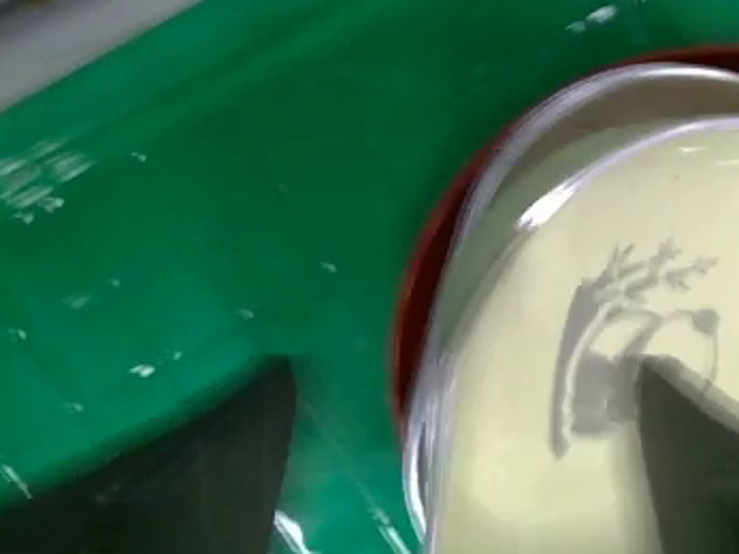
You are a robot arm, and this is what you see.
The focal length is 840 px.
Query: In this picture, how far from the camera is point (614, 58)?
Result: roughly 0.223 m
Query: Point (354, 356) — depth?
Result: roughly 0.246 m
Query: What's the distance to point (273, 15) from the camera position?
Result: roughly 0.165 m
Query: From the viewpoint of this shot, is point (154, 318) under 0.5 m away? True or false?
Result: true
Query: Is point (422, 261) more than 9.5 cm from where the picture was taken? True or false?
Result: true
